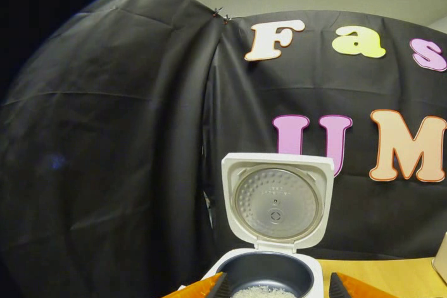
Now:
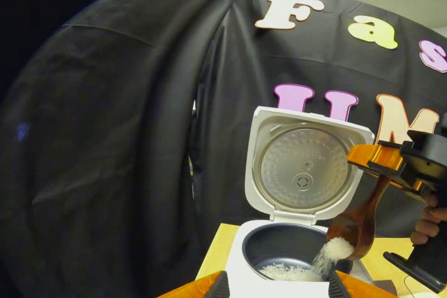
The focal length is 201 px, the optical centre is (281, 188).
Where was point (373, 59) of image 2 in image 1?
[363, 73]
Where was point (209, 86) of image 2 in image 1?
[212, 127]
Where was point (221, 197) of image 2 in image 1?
hidden
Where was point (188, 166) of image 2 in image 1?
[204, 200]
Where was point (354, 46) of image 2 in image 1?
[341, 63]
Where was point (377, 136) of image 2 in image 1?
[377, 158]
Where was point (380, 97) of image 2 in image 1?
[374, 114]
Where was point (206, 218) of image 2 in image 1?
[222, 244]
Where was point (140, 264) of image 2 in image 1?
[163, 281]
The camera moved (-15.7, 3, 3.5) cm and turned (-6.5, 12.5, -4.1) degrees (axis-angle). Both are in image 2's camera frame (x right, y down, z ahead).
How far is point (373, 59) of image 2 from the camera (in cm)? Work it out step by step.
In image 1: (363, 73)
Lens distortion: too large to triangulate
Estimated depth: about 62.4 cm
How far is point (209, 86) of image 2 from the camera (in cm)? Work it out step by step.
In image 1: (212, 127)
Lens distortion: too large to triangulate
Estimated depth: about 60.7 cm
